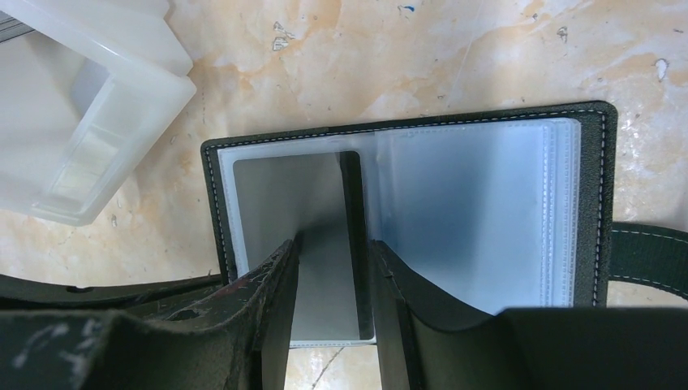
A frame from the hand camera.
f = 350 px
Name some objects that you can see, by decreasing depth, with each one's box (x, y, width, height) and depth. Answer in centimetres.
1. clear plastic container: [0, 0, 196, 226], 21.4 cm
2. black card wallet: [201, 102, 487, 245], 13.2 cm

